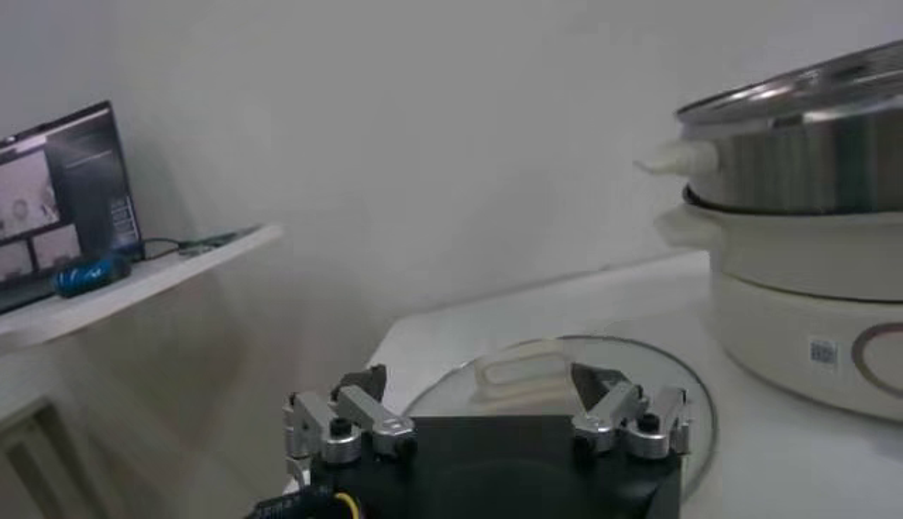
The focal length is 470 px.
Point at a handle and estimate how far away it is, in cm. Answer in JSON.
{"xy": [550, 378], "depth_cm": 40.4}
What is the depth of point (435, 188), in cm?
72.2
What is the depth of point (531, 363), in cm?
41.0
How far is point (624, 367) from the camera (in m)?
0.450
